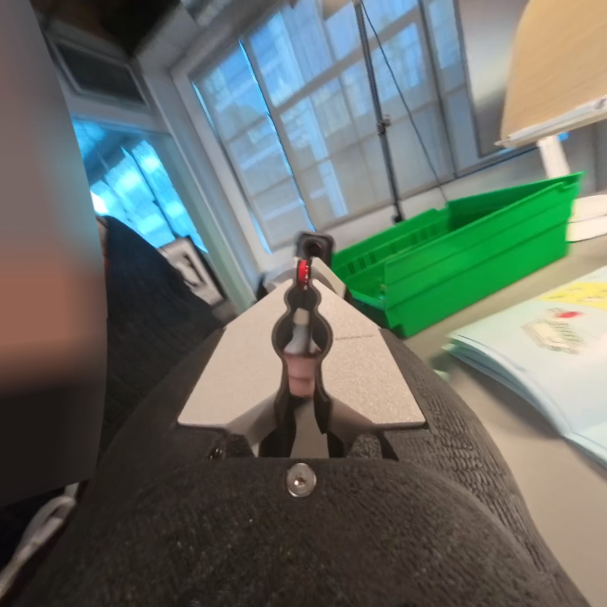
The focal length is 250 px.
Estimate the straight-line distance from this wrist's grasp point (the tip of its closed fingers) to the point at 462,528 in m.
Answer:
0.12

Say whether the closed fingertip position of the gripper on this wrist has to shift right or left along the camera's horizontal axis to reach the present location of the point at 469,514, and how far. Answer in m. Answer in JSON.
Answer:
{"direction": "right", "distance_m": 0.030}

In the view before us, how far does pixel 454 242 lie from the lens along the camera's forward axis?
0.942 feet

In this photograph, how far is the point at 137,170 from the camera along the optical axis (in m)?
3.27

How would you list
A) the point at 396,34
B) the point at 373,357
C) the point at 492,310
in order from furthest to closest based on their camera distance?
the point at 396,34 > the point at 492,310 > the point at 373,357

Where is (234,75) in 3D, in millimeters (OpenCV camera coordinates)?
(-730, -2413, 2690)

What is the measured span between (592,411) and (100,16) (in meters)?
3.89

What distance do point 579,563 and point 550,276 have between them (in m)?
0.32

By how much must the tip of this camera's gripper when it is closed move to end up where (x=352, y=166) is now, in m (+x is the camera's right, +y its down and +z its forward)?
(0.513, -1.429, 2.522)

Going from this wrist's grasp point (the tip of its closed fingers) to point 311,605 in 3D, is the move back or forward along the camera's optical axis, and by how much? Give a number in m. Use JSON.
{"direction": "back", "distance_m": 0.117}

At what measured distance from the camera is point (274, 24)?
7.826 feet

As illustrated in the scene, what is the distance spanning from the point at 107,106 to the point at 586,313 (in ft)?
11.19

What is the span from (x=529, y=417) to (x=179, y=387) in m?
0.22

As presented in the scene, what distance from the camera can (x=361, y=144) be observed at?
101.09 inches

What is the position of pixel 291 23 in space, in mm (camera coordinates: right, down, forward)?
(-115, -2578, 2342)

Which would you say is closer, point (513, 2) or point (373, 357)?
point (373, 357)

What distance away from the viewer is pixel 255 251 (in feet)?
11.27

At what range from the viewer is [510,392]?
196 millimetres

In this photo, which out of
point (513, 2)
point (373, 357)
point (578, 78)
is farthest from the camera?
point (513, 2)

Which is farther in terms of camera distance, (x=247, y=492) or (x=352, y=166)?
(x=352, y=166)

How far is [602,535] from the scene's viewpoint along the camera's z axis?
11.6 centimetres

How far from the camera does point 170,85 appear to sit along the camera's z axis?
111.26 inches

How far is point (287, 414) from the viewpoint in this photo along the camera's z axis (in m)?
0.27

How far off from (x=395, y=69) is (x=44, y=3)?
2763mm

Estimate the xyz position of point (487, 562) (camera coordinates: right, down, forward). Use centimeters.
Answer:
(2.9, 4.1, 4.0)

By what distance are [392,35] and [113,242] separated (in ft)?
9.98

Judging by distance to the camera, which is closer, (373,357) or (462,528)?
(462,528)
